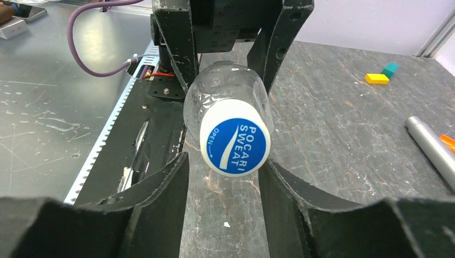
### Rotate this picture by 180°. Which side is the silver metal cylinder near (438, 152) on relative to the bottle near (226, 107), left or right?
left

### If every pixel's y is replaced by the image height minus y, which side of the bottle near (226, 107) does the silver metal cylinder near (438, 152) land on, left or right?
right

